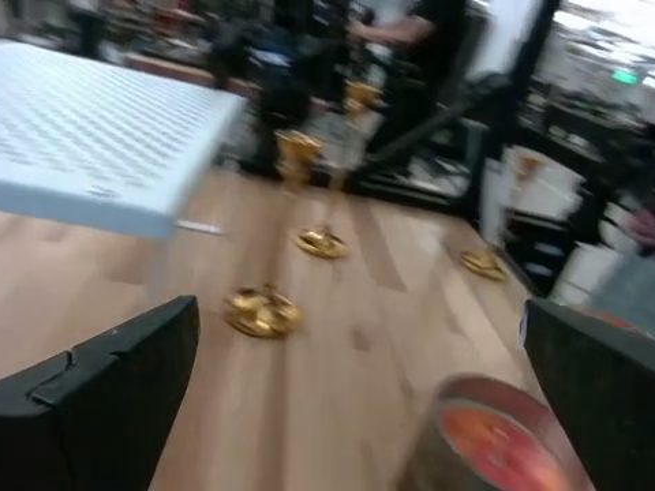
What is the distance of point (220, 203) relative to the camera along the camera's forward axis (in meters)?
0.583

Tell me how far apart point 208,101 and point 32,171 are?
9.52 inches

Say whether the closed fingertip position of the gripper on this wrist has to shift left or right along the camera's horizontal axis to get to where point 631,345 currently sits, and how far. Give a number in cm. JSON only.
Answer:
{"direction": "right", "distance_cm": 4.5}

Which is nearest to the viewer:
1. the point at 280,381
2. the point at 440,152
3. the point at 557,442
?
the point at 557,442

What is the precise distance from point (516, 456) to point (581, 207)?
0.771 m

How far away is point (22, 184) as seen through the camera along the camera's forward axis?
0.576 ft

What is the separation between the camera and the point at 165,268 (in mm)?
420

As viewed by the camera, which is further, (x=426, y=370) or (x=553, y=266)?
(x=553, y=266)

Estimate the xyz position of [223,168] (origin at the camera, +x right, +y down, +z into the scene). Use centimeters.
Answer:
(-16.7, -12.3, 70.6)

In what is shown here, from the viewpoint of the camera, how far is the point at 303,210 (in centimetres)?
62.8

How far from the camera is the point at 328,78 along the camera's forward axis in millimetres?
521

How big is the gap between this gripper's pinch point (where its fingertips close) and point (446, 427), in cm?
13.5

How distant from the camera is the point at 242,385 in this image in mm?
312

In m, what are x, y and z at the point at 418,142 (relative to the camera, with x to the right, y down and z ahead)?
(0.158, -0.179, 0.773)

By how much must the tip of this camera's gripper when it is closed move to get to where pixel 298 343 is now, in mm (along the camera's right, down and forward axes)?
(-33, 61, 259)

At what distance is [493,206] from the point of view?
75.1cm

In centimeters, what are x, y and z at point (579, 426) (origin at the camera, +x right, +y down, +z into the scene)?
(5.0, 3.6, 8.8)

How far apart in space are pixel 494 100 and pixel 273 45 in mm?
400

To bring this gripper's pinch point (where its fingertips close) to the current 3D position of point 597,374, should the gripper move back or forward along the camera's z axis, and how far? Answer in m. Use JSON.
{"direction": "back", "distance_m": 0.027}

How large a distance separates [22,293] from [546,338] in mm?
377

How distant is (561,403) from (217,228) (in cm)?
46.4

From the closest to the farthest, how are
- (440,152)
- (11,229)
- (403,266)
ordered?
(11,229), (403,266), (440,152)

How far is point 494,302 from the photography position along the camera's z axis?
51.9 centimetres

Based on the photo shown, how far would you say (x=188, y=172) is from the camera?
0.227 meters

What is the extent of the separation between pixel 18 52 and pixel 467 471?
1.607ft

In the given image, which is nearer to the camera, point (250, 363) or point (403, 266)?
point (250, 363)

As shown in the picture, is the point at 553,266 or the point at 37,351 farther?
the point at 553,266
